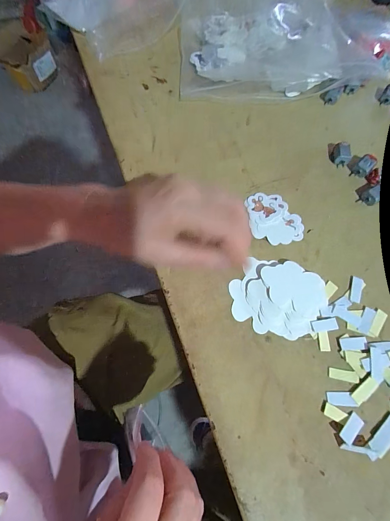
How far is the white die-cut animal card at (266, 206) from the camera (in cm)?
32.0
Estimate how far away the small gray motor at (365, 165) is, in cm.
34.2
